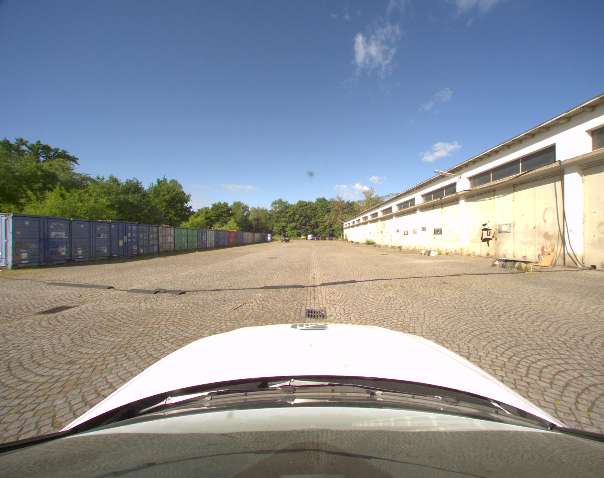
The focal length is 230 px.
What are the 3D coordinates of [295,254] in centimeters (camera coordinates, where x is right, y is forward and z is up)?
(-89, 1921, -144)

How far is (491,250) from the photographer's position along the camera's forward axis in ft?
40.4

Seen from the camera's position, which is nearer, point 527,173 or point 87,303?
point 87,303

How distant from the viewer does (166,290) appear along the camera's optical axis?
643 centimetres

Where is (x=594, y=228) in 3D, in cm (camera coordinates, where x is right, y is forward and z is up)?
(991, 779, 30)

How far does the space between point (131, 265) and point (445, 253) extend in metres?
19.1

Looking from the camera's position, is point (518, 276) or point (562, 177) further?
point (562, 177)

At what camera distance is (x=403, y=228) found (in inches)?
945

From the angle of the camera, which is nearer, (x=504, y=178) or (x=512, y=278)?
(x=512, y=278)

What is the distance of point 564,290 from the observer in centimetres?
533

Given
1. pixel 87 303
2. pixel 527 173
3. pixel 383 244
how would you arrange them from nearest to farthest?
pixel 87 303 → pixel 527 173 → pixel 383 244

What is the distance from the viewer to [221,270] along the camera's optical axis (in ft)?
34.1

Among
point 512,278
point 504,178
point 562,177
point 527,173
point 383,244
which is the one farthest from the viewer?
point 383,244

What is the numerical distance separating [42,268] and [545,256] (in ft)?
76.0

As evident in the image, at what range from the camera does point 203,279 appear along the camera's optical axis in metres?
8.45

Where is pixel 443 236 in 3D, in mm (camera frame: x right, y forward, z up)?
(10180, 16720, 101)

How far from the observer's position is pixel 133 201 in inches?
1653

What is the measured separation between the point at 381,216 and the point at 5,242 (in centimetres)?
3126

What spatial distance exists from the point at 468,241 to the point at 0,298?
2007cm

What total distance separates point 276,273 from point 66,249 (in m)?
12.6

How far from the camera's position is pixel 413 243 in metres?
21.8

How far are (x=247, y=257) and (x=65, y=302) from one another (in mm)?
12078

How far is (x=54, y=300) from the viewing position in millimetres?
5988
